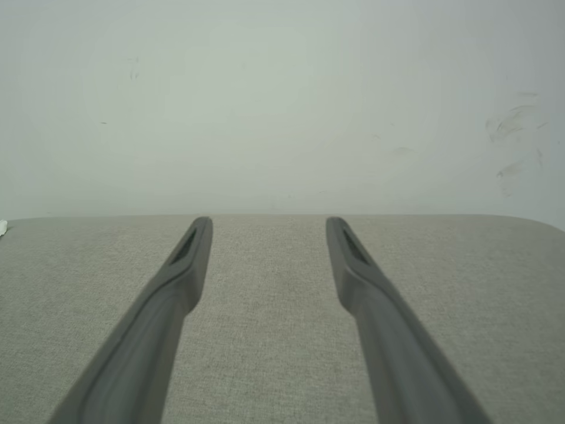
How far is pixel column 419, row 45 from me, looking through this camera (centimeters)?
Answer: 50 cm
how far pixel column 138, row 210 from pixel column 235, row 102
In centimeters, please.
Answer: 38 cm
Which is nearer to the camera, would you say: pixel column 440, row 90 or pixel column 138, row 210?
Answer: pixel column 440, row 90
Need depth of pixel column 190, row 86 from the camera. In centimeters, please.
Answer: 57 cm
Determine the distance from pixel column 245, row 184 to pixel column 551, row 160. In centimeters, please.
Answer: 61 cm
Range to pixel column 551, row 160 (centimeters)?
Answer: 56 cm
Tell me how far into the scene pixel column 235, row 102 sits, measured from the camera. In centimeters, please.
Answer: 58 cm
